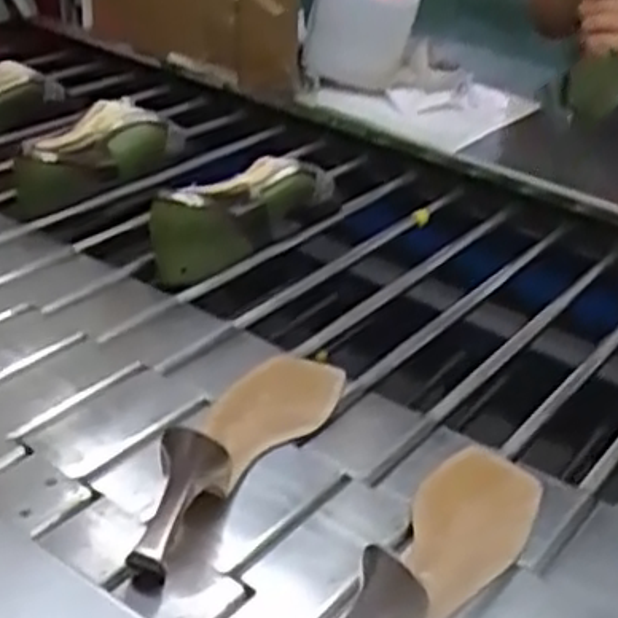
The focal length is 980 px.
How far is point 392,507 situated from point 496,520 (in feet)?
0.229

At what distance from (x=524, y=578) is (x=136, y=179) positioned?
2.177 ft

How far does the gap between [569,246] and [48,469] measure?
63.6 cm

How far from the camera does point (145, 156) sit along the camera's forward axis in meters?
1.111

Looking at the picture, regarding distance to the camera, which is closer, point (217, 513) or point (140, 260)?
point (217, 513)

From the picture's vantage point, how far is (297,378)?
0.782m

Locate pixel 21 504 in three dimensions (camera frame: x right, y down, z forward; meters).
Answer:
(-0.186, 0.126, 0.632)

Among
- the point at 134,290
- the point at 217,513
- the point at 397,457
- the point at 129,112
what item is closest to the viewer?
the point at 217,513

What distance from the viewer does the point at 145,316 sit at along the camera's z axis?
2.798 feet

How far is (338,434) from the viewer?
0.733 meters

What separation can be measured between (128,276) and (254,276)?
145 millimetres

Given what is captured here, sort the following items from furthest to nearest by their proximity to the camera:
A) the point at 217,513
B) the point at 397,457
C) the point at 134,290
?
1. the point at 134,290
2. the point at 397,457
3. the point at 217,513

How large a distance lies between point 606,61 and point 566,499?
703 mm

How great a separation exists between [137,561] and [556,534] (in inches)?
11.00

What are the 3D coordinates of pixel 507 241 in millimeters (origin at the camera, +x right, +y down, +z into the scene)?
(215, -73, 1070)

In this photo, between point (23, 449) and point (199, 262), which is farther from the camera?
point (199, 262)

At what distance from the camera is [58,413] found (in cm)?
71.9

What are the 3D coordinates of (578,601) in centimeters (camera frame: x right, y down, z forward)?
(16.6, 18.0, 60.0)

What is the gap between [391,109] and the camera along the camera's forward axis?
4.247ft

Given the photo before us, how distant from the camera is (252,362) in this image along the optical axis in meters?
0.815

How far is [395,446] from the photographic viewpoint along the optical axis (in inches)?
28.54

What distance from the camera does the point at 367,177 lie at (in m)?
1.171

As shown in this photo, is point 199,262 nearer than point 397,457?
No
